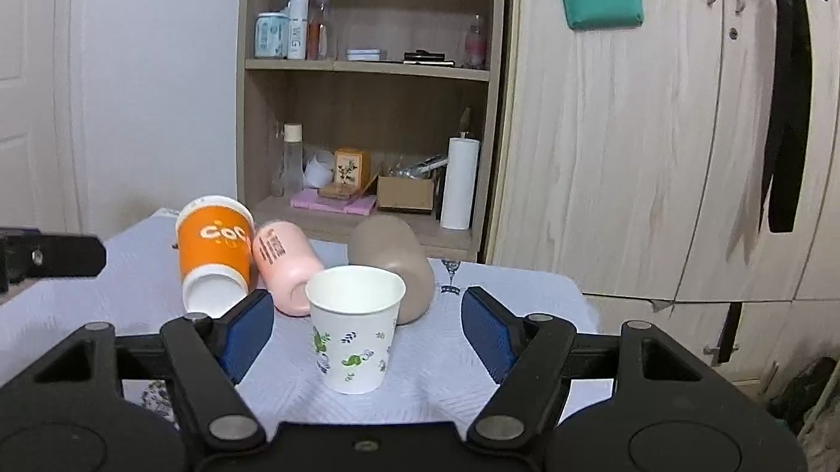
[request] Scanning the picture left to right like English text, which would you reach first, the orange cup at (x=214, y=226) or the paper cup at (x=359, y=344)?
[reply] the orange cup
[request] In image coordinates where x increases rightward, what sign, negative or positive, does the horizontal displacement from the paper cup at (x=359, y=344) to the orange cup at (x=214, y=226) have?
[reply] negative
